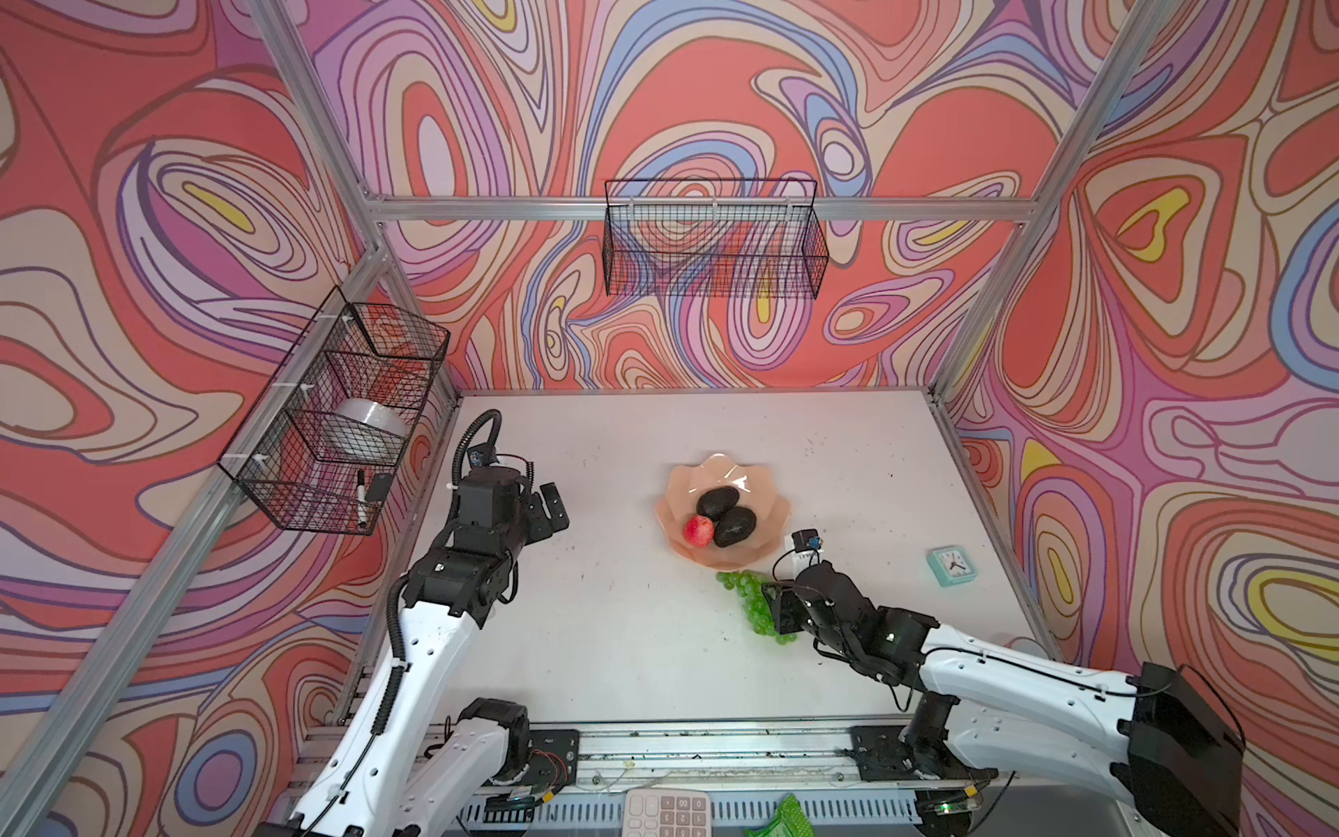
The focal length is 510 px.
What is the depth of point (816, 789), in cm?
73.3
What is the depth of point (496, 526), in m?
0.55
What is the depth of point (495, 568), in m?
0.53
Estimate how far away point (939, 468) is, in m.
1.12
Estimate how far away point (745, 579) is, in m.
0.89
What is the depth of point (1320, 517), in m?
0.53
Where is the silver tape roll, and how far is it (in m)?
(376, 412), 0.752 m
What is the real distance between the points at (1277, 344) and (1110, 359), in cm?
21.4
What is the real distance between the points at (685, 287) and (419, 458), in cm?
69.3
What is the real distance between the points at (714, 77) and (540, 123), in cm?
28.9
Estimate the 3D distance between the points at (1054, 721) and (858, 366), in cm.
88.8
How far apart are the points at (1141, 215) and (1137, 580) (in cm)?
52.8
